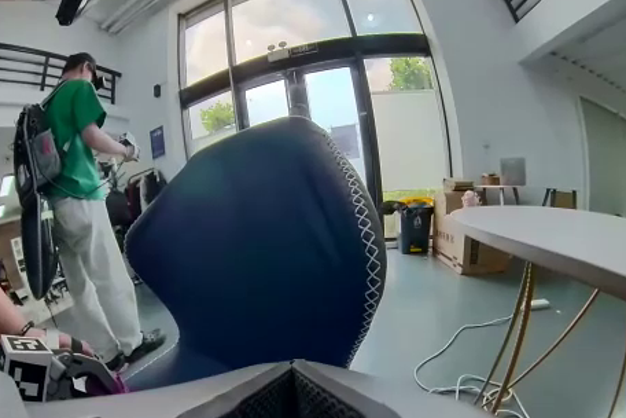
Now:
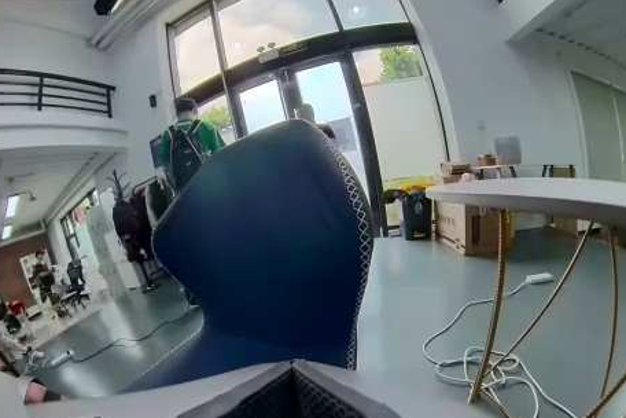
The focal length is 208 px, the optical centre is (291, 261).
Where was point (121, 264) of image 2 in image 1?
[112, 255]
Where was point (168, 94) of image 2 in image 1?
[173, 85]
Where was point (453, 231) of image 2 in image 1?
[451, 249]
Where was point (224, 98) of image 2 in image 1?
[229, 94]
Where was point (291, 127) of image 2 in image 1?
[290, 125]
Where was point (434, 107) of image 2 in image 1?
[441, 122]
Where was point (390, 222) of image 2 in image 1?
[387, 233]
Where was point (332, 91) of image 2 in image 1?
[340, 96]
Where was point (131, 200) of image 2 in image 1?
[125, 190]
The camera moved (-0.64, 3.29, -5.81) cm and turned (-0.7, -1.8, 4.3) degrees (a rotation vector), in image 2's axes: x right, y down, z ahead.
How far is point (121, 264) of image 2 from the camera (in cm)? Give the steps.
Match in image 1: (112, 255)
Lens distortion: too large to triangulate
Estimated depth ≈ 295.2 cm
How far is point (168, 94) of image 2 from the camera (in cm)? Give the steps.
Match in image 1: (173, 85)
Lens distortion: too large to triangulate
Estimated depth ≈ 241.4 cm
